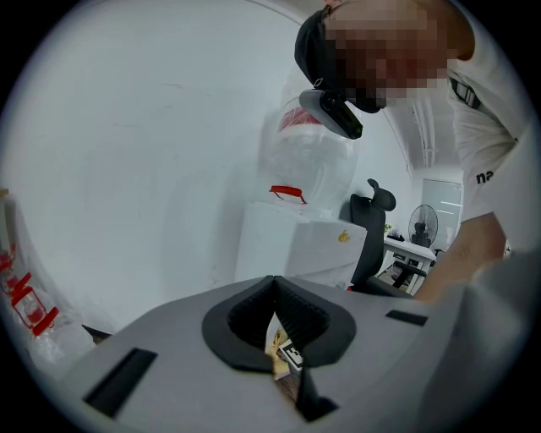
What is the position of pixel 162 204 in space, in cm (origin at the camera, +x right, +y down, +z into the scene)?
(-31.4, -3.0, 30.4)

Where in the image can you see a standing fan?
(423, 226)

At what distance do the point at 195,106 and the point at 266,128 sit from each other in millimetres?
244

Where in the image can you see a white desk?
(414, 251)

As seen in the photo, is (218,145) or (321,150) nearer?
(321,150)

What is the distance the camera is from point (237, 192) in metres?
0.390

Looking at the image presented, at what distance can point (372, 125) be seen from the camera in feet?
2.474

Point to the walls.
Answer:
[128,170]

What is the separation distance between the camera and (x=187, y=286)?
356 mm

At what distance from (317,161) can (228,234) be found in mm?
328

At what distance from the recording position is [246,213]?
38.1cm

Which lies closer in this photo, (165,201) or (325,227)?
(325,227)

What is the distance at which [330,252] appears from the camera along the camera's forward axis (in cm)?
22.6

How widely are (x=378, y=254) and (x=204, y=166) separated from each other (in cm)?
110.8

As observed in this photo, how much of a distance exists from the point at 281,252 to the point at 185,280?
37.0 cm

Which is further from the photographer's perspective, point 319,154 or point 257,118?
point 257,118

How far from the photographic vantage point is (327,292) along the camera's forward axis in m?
0.078

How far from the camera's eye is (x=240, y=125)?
0.359 metres

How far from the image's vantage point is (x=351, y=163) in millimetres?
271

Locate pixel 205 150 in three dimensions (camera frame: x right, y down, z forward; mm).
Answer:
(-192, -189, 330)
